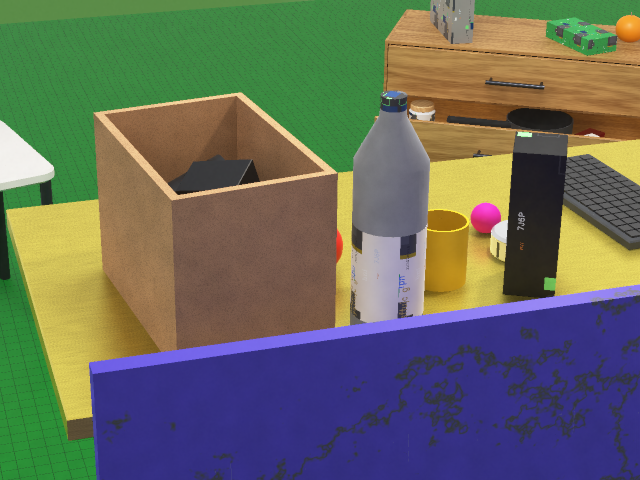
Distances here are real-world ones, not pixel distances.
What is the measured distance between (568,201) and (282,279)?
0.600m

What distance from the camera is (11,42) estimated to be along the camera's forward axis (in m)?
5.917

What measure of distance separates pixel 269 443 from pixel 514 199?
63.2 centimetres

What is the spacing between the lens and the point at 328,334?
1.275m

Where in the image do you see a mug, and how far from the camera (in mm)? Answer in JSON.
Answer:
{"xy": [446, 250], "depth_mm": 1843}

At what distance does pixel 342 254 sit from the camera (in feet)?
6.447

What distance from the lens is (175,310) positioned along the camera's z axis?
1.634 meters

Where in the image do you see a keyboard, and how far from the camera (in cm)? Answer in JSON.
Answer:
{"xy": [603, 199], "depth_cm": 210.2}

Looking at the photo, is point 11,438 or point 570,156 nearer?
point 570,156

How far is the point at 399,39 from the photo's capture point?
3683 millimetres

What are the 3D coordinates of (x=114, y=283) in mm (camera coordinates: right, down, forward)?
(-266, 56, 1871)

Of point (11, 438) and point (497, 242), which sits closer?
point (497, 242)

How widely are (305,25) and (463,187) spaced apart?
409.4cm

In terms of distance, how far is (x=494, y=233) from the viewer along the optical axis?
1.952m

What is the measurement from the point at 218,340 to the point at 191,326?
4.1 cm

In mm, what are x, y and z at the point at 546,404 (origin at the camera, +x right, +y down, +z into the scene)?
(214, 156, 1370)

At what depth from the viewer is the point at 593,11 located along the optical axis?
21.061 ft

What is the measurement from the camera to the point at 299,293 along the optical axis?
1696mm

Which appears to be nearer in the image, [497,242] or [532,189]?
[532,189]
